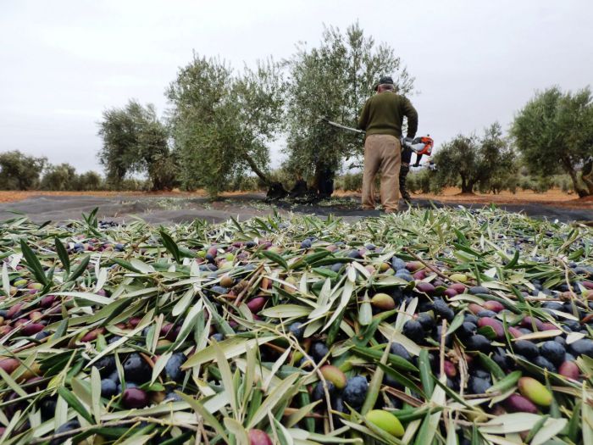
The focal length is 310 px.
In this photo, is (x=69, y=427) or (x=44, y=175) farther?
(x=44, y=175)

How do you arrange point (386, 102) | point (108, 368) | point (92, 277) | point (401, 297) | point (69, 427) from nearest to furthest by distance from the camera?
point (69, 427)
point (108, 368)
point (401, 297)
point (92, 277)
point (386, 102)

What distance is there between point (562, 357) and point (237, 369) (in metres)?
0.69

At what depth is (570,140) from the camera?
14.6 m

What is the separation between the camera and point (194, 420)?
531 mm

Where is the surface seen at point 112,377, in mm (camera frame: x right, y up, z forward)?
(-388, -326, 660)

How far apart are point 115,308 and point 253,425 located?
1.68 feet

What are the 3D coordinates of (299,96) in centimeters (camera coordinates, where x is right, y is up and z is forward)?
(12, 503, 1251)

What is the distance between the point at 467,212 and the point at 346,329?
2.01 m

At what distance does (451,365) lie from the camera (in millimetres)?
659

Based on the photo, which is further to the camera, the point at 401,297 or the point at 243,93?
the point at 243,93

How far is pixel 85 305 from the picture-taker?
2.85 feet

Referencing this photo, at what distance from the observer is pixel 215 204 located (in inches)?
460

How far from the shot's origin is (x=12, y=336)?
0.81 meters

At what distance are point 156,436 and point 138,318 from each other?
358 mm

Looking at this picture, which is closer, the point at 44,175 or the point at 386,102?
the point at 386,102

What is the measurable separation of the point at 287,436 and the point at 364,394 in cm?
18

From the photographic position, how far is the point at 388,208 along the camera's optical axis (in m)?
7.22

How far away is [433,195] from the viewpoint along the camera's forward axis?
24172 millimetres

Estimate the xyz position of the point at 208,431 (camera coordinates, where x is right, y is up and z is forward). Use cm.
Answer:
(-14, -34, 51)

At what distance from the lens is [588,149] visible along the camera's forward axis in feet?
48.3

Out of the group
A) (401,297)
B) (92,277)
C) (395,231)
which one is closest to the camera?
(401,297)

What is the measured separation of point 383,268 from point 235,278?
0.46 meters
